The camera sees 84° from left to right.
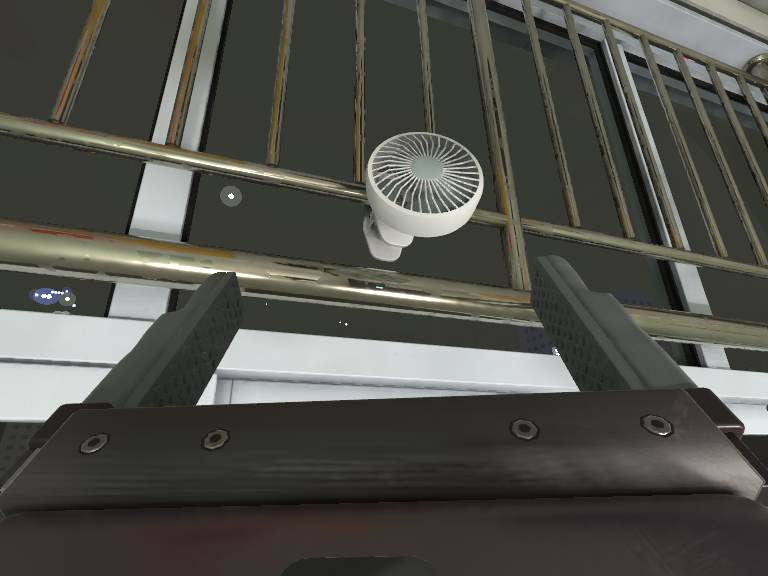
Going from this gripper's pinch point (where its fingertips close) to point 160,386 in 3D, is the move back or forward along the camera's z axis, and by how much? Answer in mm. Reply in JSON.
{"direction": "back", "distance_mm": 55}

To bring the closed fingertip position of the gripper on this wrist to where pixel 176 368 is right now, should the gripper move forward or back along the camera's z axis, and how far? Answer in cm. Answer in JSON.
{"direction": "back", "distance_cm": 4.9}

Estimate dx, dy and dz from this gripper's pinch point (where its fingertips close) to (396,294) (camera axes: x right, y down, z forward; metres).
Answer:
(0.016, 0.009, 0.397)

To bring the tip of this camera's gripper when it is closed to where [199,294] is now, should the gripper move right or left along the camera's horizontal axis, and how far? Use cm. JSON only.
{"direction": "left", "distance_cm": 6.3}

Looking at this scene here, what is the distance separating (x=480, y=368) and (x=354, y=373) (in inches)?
7.90

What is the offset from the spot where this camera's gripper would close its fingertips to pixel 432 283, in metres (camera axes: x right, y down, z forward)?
(0.066, -0.006, 0.420)

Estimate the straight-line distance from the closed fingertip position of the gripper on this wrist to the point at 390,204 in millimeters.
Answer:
328

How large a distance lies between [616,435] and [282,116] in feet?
2.151

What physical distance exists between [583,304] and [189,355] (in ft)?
0.378

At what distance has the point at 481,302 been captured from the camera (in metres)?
0.601

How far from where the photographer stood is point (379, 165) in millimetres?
548

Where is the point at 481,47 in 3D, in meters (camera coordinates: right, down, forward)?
(0.196, -0.482, 0.858)

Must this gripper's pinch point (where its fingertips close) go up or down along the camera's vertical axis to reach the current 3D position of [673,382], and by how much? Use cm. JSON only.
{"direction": "down", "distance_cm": 2.1}

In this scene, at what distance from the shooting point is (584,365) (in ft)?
0.381

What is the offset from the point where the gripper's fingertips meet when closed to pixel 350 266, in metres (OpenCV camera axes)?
(-0.044, -0.028, 0.395)

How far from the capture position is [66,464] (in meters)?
0.068

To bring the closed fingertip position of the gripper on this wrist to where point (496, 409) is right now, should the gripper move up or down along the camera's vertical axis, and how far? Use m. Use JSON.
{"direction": "down", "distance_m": 0.021}

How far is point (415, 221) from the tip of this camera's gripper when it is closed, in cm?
32.5

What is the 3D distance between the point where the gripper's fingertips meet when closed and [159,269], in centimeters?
39.7

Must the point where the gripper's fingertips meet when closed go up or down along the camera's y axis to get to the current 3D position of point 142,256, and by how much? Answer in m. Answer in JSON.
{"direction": "up", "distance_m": 0.034}
